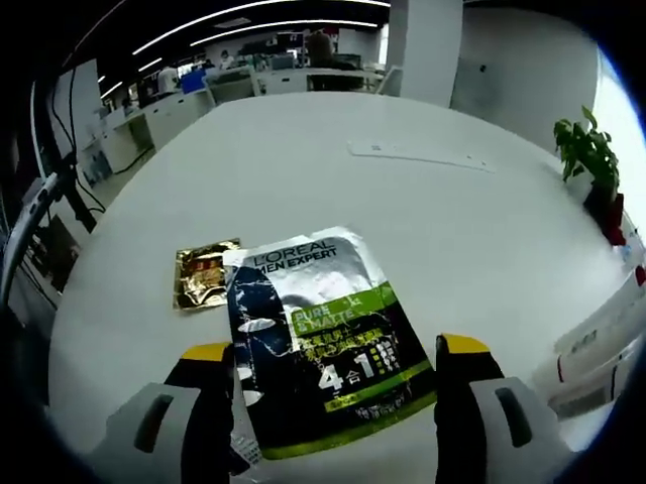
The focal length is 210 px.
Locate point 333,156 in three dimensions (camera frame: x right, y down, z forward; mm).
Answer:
(9, -121, 290)

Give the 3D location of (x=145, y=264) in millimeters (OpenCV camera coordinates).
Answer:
(-189, 24, 162)

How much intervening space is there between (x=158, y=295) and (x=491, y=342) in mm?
283

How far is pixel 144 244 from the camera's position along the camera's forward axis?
0.590 ft

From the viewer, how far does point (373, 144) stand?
32.4 cm

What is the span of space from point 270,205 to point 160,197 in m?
0.187

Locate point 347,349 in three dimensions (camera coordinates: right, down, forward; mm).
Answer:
(13, 68, 123)

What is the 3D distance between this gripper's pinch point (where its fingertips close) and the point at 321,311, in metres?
0.016

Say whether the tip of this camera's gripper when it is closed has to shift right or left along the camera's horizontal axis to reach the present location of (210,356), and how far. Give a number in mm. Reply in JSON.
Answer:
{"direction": "left", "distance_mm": 53}

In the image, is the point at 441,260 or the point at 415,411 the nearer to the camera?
the point at 415,411

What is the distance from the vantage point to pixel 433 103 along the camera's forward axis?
79.55 inches

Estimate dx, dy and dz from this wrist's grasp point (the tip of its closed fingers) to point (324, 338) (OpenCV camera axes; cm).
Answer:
(0.1, 1.2, 0.3)

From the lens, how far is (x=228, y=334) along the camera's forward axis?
0.128 meters

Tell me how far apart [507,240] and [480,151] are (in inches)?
12.12

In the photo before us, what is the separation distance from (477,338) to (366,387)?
0.095m

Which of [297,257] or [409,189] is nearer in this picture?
[297,257]

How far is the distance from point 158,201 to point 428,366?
35.9 centimetres

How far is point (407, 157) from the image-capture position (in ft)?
0.978

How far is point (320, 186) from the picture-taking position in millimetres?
240

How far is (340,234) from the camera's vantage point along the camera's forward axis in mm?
189

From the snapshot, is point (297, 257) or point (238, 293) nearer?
point (238, 293)

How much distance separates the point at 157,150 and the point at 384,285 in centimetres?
288.2

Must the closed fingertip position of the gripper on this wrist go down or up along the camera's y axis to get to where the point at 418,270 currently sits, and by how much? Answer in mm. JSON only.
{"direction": "up", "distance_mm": 26}

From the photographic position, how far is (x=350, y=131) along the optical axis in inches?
14.28

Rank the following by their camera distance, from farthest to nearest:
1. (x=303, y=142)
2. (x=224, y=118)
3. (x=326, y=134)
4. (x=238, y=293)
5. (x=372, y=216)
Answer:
(x=224, y=118) > (x=326, y=134) > (x=303, y=142) > (x=372, y=216) > (x=238, y=293)

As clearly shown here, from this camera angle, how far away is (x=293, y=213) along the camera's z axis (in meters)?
0.209

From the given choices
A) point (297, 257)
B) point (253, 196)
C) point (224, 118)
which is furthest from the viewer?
point (224, 118)
